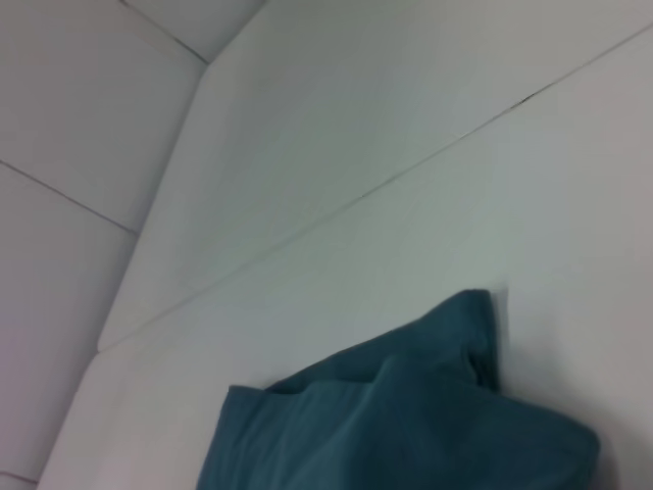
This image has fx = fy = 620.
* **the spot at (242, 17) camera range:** 42.4 inches
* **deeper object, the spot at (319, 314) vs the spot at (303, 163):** the spot at (303, 163)
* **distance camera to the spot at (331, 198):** 20.3 inches
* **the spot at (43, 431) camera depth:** 33.2 inches
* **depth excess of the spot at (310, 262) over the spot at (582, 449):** 10.3 inches
